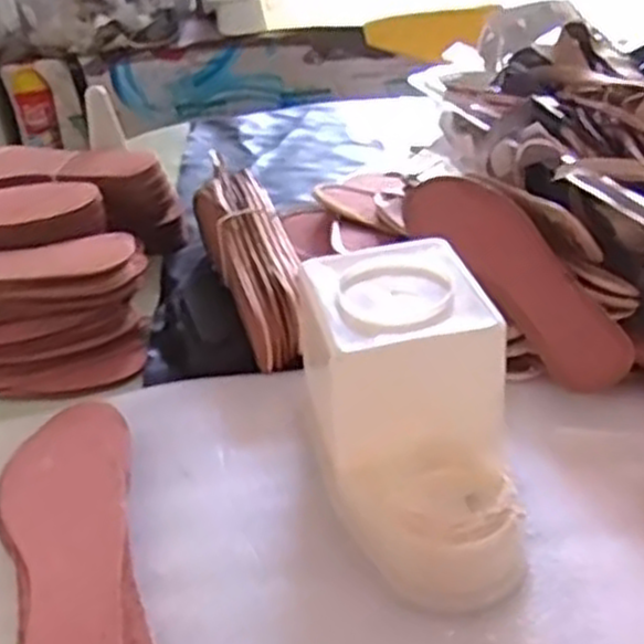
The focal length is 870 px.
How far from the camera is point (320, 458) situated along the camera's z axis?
1.754ft

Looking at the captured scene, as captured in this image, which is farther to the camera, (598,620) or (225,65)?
(225,65)

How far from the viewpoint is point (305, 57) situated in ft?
4.050

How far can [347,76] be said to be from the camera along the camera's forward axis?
50.34 inches

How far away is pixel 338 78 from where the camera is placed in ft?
4.175

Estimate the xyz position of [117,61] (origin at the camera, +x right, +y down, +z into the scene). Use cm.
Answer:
(-28.8, -36.7, 121.2)

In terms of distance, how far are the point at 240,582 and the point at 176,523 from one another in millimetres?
58

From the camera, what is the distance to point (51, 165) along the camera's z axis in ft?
2.592

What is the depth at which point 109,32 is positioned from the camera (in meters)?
1.208

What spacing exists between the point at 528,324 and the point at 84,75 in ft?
2.811

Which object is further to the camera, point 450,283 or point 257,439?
point 257,439

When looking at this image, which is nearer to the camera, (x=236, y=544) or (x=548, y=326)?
(x=236, y=544)

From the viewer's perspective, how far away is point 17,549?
484 millimetres

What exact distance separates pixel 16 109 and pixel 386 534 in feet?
3.279

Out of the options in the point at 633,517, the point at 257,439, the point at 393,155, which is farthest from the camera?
the point at 393,155

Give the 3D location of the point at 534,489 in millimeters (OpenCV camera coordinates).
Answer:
(124, 98, 508)

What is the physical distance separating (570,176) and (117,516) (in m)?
0.394

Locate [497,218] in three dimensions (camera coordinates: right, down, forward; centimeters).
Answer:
(12.8, -7.6, 63.1)

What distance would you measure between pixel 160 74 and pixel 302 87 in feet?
0.670

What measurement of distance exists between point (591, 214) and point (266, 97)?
719 millimetres

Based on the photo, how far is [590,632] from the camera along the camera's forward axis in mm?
426

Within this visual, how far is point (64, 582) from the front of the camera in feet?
1.492

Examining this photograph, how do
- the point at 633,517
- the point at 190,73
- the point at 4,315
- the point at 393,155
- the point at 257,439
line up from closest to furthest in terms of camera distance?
the point at 633,517
the point at 257,439
the point at 4,315
the point at 393,155
the point at 190,73
